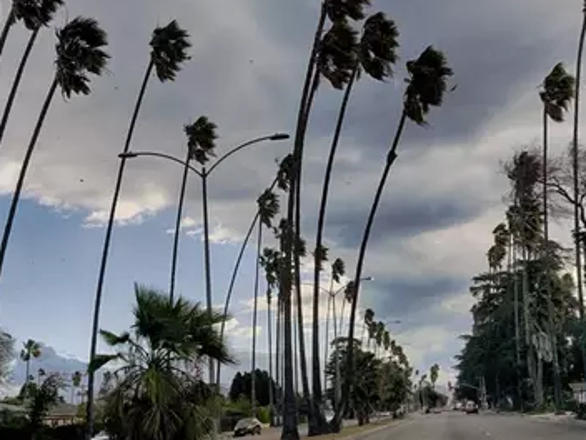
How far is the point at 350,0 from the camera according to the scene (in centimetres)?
3551

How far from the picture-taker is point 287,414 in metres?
35.5

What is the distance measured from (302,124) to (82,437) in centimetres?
2953

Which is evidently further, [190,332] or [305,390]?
[305,390]

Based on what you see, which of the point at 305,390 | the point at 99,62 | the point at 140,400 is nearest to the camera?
the point at 140,400

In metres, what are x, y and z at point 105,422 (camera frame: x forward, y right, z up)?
(20.05, -4.17, -4.52)

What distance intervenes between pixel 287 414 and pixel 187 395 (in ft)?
51.6

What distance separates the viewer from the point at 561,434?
32373 mm

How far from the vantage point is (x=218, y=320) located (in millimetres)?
21861

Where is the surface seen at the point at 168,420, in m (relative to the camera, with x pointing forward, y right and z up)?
(19.62, -2.71, -4.41)

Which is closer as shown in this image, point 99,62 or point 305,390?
point 99,62

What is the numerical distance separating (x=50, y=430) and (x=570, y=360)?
38.3m

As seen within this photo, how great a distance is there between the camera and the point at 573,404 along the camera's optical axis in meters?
62.4

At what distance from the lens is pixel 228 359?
71.3 feet

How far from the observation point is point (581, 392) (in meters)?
58.4

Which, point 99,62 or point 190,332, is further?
point 99,62

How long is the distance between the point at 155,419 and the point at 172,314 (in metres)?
2.41

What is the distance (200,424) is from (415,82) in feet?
87.9

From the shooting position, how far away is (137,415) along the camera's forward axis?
1955cm

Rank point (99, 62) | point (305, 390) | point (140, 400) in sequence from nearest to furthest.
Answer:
1. point (140, 400)
2. point (99, 62)
3. point (305, 390)

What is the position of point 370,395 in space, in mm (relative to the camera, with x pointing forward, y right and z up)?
(74728, 6591, -14906)

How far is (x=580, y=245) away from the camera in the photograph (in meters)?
44.7

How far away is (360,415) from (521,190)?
76.9 ft
